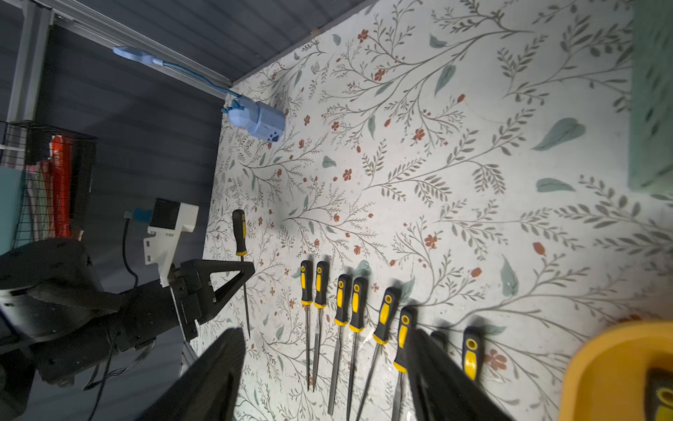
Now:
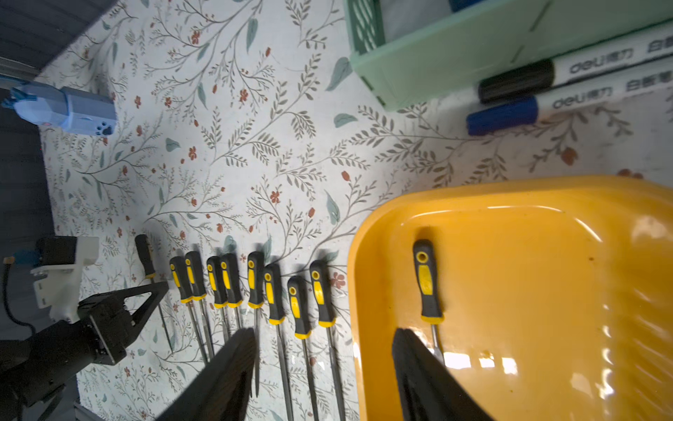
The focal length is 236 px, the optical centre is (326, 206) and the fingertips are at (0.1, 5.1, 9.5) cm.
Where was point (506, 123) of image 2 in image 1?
out of view
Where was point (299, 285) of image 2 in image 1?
[444, 345]
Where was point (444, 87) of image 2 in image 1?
out of view
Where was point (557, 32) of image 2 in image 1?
out of view
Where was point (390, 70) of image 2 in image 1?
out of view
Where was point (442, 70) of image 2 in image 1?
out of view
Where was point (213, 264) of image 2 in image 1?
[344, 282]
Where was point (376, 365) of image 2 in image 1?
out of view
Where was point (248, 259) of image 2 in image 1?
[386, 293]
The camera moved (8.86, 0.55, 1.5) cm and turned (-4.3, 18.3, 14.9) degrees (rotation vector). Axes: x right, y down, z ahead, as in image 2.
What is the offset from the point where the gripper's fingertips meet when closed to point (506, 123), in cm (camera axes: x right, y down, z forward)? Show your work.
Match in image 1: out of view, so can't triangulate
Depth ≈ 16.0 cm
Right of the camera ≈ 12.3 cm
Down from the camera ≈ -5.3 cm
Offset = (right, down, depth) − fingertips = (12.3, -5.3, 16.0) − (0.1, 5.1, 9.5) = (12.2, -10.4, 6.5) cm
Between the fingers? no
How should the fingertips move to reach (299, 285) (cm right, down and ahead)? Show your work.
Match in image 1: (444, 345)
Lens distortion: small
Corrected for the turn = (444, 345) rotated by (4.3, -18.3, -14.9) degrees = (383, 288)
Disparity in x = 383 − 299 = 84 px
Pixels from centre = 383 − 326 = 57 px
Depth = (focal length × move right − pixels from centre × move ahead) ÷ disparity = (236 × 8.86 − 57 × 1.5) ÷ 84 = (2090.96 − 85.5) ÷ 84 = 2005.46 ÷ 84 = 23.9 cm
Right of the camera ≈ -2.7 cm
Down from the camera ≈ 7.5 cm
Offset = (right, down, depth) − fingertips = (-2.7, 7.5, 23.9) − (0.1, 5.1, 9.5) = (-2.8, 2.4, 14.4) cm
Between the fingers? no
